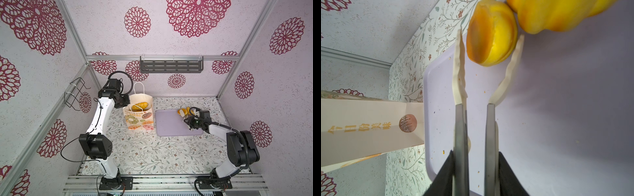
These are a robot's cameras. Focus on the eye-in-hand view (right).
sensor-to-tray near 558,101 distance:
4.6 inches
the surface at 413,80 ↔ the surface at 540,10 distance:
16.5 inches
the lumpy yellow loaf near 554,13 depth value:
3.3 inches
